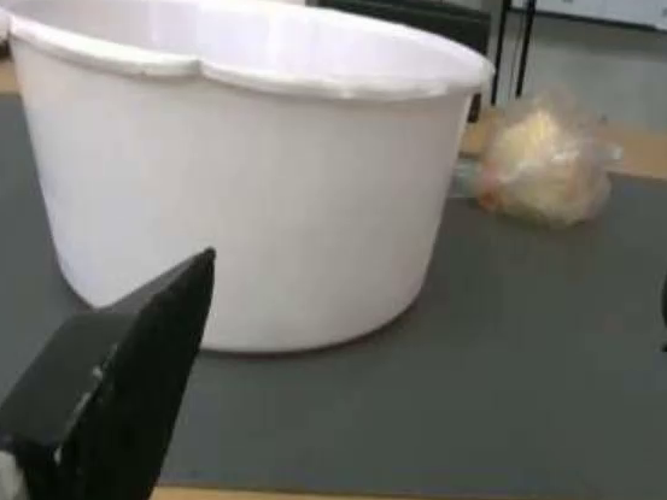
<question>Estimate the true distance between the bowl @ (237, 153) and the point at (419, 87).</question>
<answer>It's about 0.067m.</answer>
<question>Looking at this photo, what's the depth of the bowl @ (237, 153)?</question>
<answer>Around 0.205m.</answer>
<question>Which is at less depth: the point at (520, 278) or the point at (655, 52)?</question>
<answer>It's the point at (520, 278).</answer>
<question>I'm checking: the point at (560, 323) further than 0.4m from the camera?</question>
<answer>no</answer>
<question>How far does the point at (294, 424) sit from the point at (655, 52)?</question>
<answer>Just about 3.218m.</answer>
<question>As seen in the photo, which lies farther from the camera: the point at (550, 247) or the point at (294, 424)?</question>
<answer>The point at (550, 247) lies farther out.</answer>
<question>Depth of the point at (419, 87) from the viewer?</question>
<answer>Roughly 0.211m.</answer>
